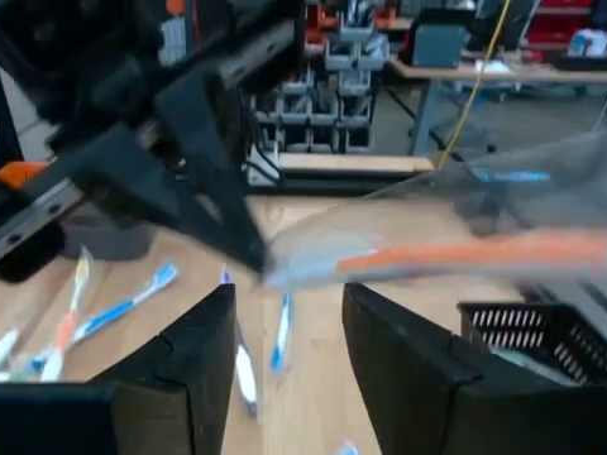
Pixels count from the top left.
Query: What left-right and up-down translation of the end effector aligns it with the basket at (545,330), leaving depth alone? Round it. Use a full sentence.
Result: Depth aside, aligning with the basket at (545,330) needs a move of 27 cm right and 17 cm down.
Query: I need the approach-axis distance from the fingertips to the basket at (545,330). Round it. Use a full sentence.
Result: Projected onto the approach axis, the distance from the fingertips to the basket at (545,330) comes to 23 cm.
